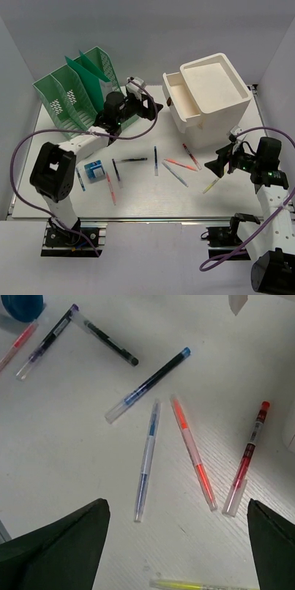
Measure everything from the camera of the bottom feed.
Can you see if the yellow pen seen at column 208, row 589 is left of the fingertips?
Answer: no
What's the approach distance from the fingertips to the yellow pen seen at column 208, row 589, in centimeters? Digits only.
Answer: 1.1
